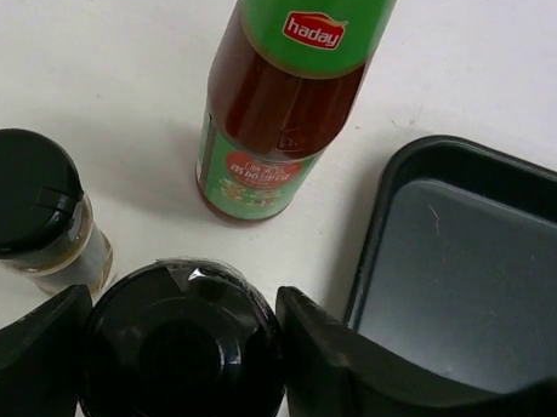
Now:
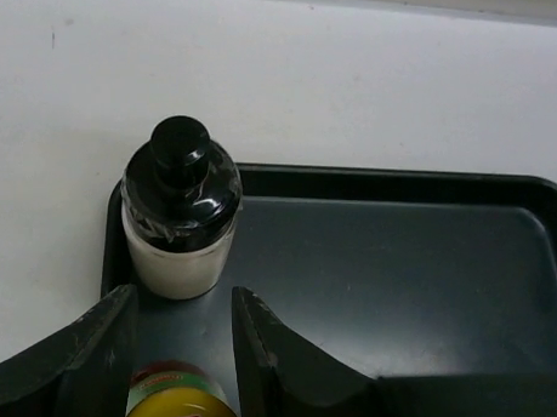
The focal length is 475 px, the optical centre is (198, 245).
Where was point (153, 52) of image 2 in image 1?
out of view
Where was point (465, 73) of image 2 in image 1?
out of view
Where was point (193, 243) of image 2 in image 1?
moved
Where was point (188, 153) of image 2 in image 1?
moved
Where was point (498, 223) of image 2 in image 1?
out of view
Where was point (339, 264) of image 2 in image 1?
out of view
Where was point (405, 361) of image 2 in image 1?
out of view
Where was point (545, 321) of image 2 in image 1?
out of view
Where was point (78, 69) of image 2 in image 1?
out of view
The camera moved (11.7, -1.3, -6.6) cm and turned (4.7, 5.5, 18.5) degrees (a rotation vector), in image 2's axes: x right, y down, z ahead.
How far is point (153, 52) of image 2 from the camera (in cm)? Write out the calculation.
Same point in image 1: out of view, so can't triangulate
Depth ≈ 39.3 cm
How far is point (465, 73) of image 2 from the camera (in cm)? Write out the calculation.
Same point in image 1: out of view, so can't triangulate
Depth ≈ 40.8 cm
